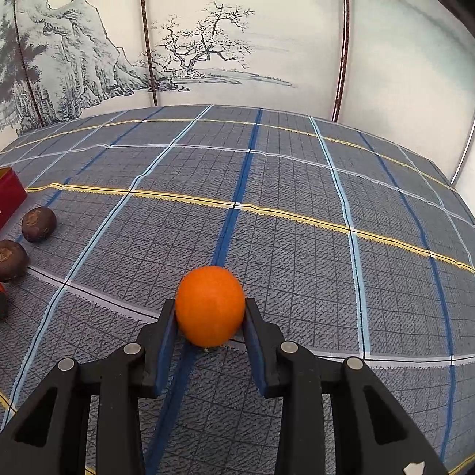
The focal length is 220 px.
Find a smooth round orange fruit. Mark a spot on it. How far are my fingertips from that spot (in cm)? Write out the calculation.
Where the fingertips would meet: pixel (210, 310), depth ≈ 12.9 cm
Smooth round orange fruit: pixel (211, 296), depth ≈ 9.9 cm
Ahead = object depth - fingertip depth = 9.9 - 12.9 = -3.0 cm
Right of the fingertips ≈ 0.0 cm
Down from the fingertips ≈ -1.5 cm
Total distance = √(ahead² + right² + down²) = √((-3.0)² + 0.0² + (-1.5)²) = 3.4 cm
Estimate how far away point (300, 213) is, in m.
0.179
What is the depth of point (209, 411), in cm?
9.1
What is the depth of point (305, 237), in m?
0.162
